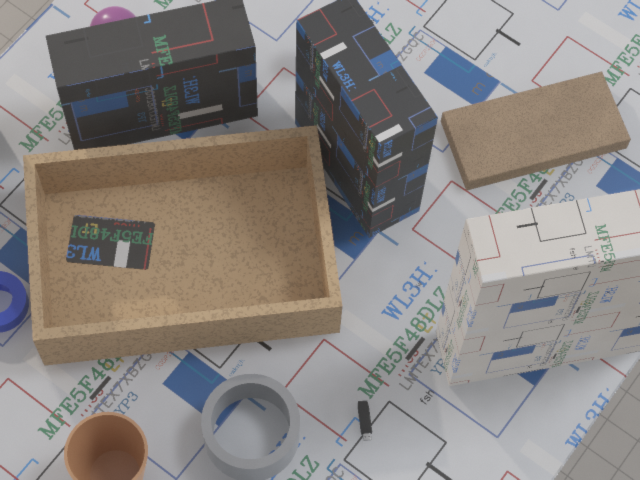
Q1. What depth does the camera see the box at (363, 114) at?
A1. 1.39 meters.

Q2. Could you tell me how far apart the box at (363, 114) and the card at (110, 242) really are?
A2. 0.33 meters.

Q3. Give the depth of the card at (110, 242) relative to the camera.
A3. 1.56 meters.

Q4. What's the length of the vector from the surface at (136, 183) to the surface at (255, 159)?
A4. 0.13 meters.

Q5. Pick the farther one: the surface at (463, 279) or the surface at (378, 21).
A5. The surface at (378, 21).

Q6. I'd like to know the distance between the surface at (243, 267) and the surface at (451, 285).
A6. 0.25 meters.

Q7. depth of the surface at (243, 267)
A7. 1.55 meters.

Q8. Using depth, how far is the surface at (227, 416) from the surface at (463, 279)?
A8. 0.30 meters.

